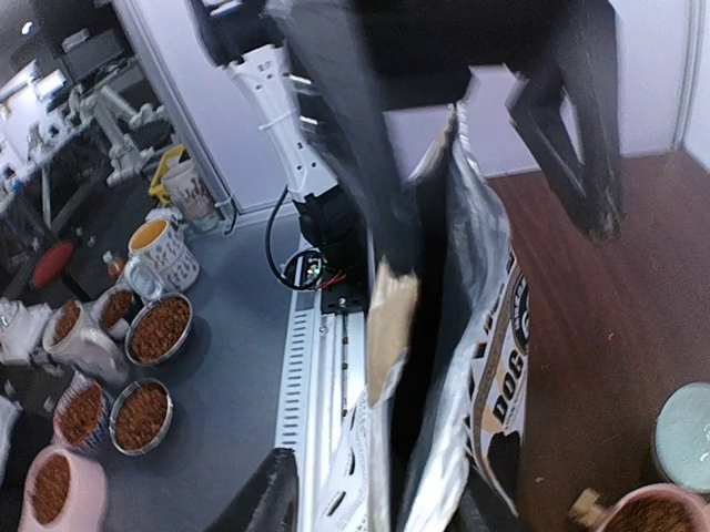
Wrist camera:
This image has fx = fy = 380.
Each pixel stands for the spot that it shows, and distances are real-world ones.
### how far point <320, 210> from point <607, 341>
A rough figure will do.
around 391 mm

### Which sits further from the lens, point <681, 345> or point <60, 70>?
point <60, 70>

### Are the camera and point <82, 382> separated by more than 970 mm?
no

